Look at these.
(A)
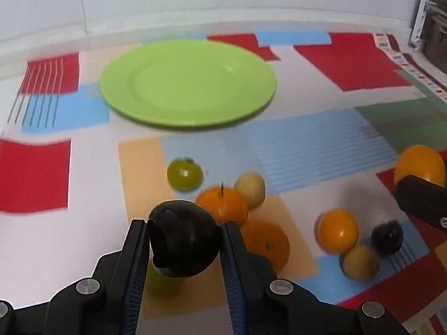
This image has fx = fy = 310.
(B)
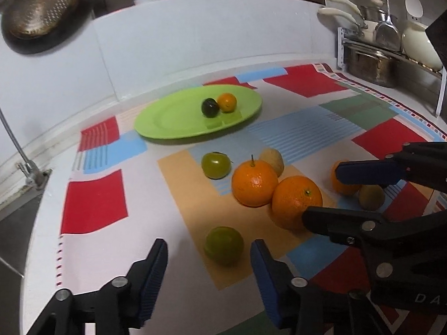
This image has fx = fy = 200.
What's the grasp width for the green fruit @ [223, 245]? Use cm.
2.7 centimetres.
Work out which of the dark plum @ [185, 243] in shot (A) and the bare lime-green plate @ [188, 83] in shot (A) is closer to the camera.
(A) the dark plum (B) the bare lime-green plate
A
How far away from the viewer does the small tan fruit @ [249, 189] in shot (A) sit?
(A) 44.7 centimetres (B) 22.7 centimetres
B
